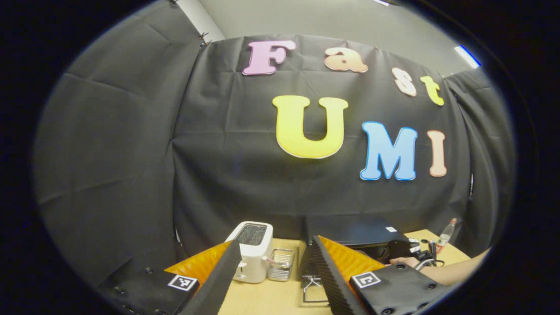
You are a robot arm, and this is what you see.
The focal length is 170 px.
Quick one: point (211, 128) or point (286, 278), which is farther out from the camera?

point (211, 128)

Is the separation between point (139, 195) and the camera under 1 metre?

Yes

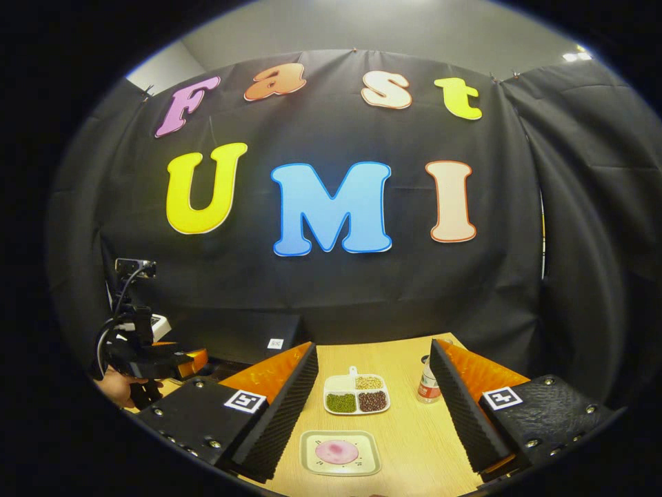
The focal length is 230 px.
Is the separation between point (534, 226) and the camera under 1 metre?

Yes

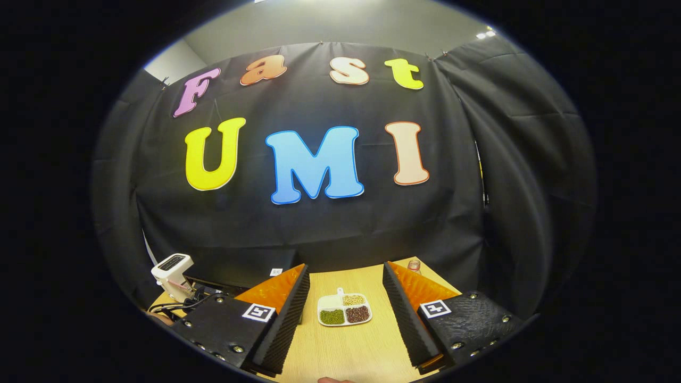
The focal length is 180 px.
Is the separation between point (334, 266) and the camera under 0.4 metres?

No

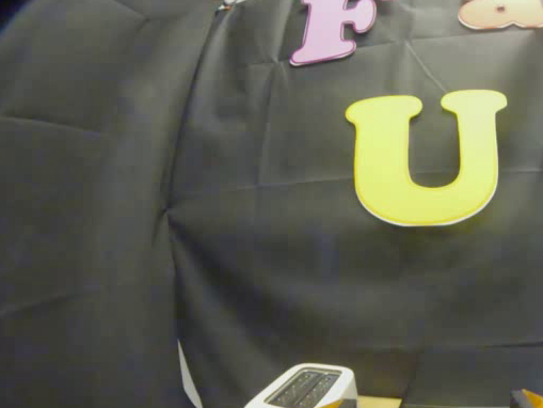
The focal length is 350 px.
Is the separation between point (385, 270) and the camera under 1 metre?

Yes

